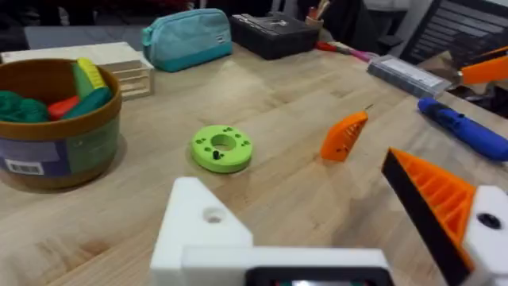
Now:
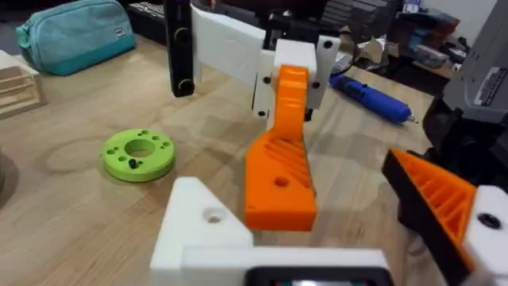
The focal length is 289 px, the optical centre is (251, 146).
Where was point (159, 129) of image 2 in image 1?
[242, 129]
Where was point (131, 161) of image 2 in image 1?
[215, 152]
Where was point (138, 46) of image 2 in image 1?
[233, 53]
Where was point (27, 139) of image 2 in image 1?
[136, 120]
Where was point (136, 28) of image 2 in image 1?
[235, 36]
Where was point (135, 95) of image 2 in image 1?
[225, 96]
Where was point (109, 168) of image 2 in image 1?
[195, 155]
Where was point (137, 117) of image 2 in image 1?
[224, 115]
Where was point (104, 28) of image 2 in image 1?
[208, 34]
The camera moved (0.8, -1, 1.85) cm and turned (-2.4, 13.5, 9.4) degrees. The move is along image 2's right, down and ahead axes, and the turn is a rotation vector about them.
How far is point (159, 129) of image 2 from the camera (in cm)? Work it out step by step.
Same point in image 1: (242, 129)
Lens distortion: small
Without the rotation = (242, 129) rotated by (2.4, -13.5, -9.4) degrees = (168, 123)
Shift in x = 168 - 159 = 9 px, too small to triangulate
Depth by eye: about 44.6 cm
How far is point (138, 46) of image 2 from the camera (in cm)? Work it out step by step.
Same point in image 1: (233, 53)
Lens distortion: small
Without the rotation = (233, 53) rotated by (2.4, -13.5, -9.4) degrees = (144, 45)
Shift in x = 144 - 138 = 6 px, too small to triangulate
Depth by eye: about 66.8 cm
